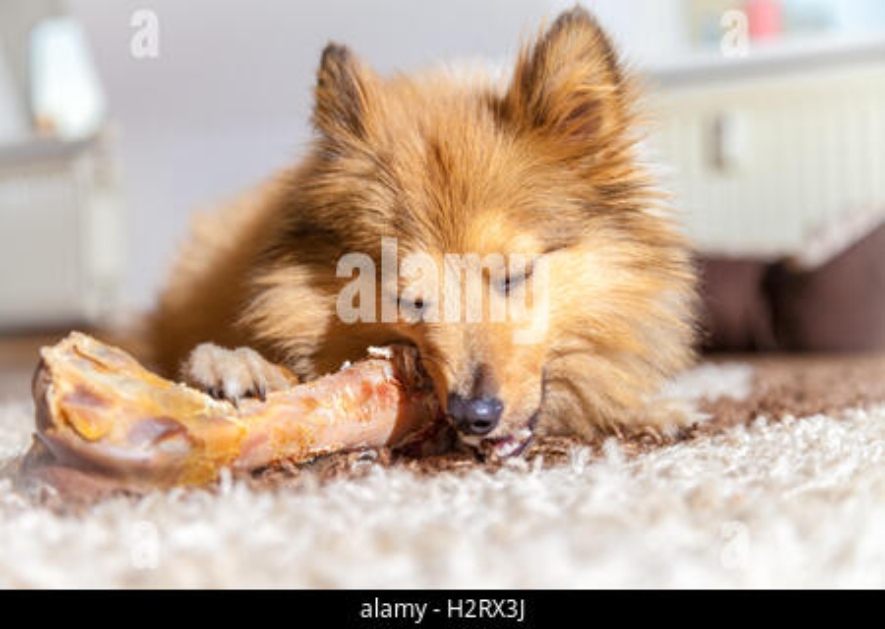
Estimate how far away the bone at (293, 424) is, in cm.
63.0
